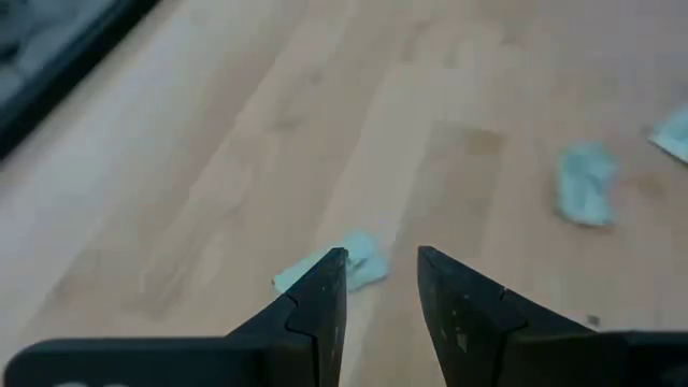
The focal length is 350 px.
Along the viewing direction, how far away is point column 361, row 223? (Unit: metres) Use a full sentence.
Seen from the camera, point column 361, row 223 lies at a depth of 0.214 m.
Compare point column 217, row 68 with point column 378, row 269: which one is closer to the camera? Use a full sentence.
Comparing point column 217, row 68 and point column 378, row 269, the smaller distance from the camera belongs to point column 378, row 269.
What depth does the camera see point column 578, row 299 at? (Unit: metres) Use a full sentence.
The distance between the lens and point column 578, row 299 is 0.181 m.
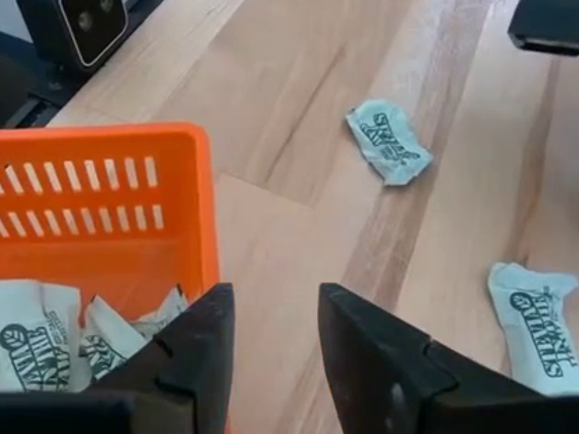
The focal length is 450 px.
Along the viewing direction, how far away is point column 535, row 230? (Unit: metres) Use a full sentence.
Seen from the camera, point column 535, row 230 lies at a depth of 0.216 m.
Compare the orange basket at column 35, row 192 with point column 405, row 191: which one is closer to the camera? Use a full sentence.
Comparing the orange basket at column 35, row 192 and point column 405, row 191, the smaller distance from the camera belongs to the orange basket at column 35, row 192.
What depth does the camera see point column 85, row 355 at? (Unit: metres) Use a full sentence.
The distance between the lens and point column 85, row 355 is 0.148 m.
